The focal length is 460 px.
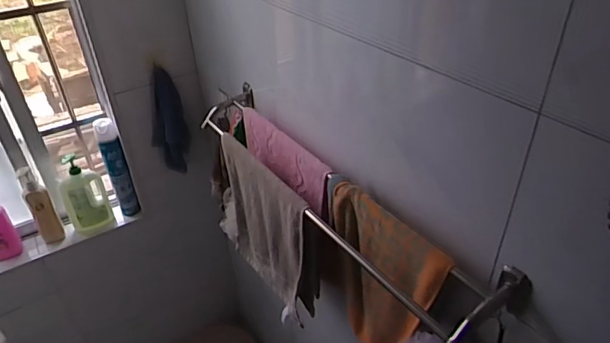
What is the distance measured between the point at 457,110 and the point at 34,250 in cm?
140.6

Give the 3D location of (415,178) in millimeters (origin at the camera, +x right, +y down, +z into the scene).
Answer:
(173, 11, 719)

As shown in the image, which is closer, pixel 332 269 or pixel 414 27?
pixel 414 27

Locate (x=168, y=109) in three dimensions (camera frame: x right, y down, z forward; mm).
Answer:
(-403, -183, 1361)

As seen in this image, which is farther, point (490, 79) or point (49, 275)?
point (49, 275)

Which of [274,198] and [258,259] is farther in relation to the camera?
[258,259]

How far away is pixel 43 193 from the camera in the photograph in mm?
1386

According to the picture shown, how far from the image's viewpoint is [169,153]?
55.82 inches

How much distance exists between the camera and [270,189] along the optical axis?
0.912 metres

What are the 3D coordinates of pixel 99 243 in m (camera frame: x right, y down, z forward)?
(-0.819, 0.285, 1.828)

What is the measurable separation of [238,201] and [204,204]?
2.576ft

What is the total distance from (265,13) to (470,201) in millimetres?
582

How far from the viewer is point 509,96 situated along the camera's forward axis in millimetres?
540

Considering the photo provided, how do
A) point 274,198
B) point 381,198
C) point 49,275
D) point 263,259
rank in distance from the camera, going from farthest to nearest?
point 49,275 > point 263,259 > point 274,198 > point 381,198

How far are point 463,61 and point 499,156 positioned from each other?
0.422ft

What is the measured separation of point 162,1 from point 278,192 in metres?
0.751

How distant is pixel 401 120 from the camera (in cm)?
70.6

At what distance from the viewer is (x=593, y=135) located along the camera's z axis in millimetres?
444

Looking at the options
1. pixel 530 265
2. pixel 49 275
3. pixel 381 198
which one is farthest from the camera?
pixel 49 275

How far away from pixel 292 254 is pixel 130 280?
120.3 centimetres

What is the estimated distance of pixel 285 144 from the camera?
0.961m

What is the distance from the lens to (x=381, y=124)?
744mm

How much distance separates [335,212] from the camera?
853mm
